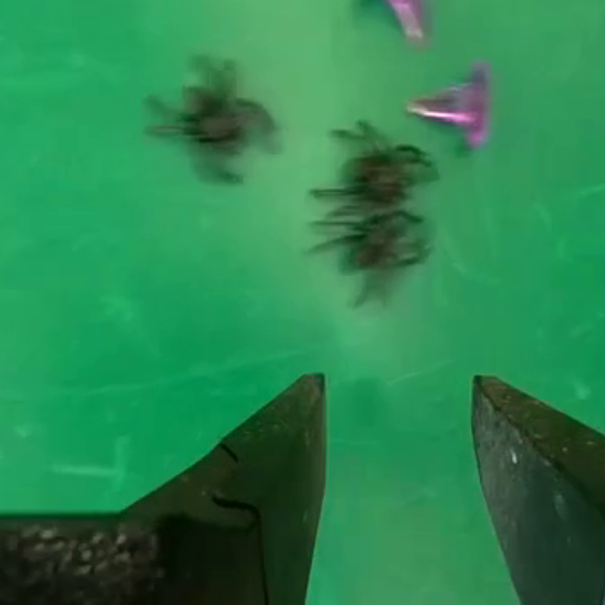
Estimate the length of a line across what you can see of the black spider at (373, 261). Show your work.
Real size ≈ 2.1 cm
Edges: (367, 217), (378, 289)
Size in the image = √((378 − 367)² + (289 − 217)²) = 73 px
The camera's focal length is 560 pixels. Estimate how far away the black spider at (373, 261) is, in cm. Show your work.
Depth = focal length × real size / size in the image = 560 × 2.1 / 73 = 16.1 cm
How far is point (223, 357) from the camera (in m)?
0.148
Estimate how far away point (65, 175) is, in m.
0.141
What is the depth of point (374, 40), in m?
0.158
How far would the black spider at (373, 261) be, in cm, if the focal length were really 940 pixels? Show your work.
Depth = focal length × real size / size in the image = 940 × 2.1 / 73 = 27.0 cm
